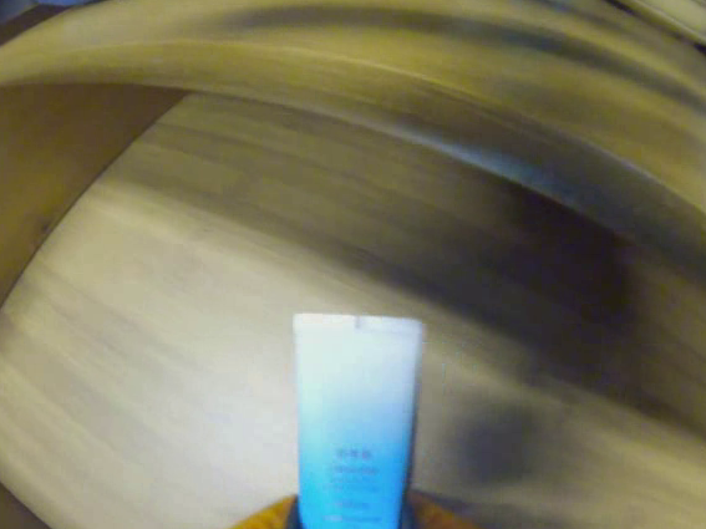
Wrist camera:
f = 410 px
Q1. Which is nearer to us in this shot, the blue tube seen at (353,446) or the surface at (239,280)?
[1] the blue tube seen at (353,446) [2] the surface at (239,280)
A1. 1

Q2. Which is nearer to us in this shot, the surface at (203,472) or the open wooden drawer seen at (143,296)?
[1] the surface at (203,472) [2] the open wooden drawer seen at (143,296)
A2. 1

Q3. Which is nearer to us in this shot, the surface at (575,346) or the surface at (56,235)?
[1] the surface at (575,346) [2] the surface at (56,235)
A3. 1

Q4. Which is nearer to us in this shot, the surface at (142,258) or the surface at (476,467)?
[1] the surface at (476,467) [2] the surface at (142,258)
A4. 1

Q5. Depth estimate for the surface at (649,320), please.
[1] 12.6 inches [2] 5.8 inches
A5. 2

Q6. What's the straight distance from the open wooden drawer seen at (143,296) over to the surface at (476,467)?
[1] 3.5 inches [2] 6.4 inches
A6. 2

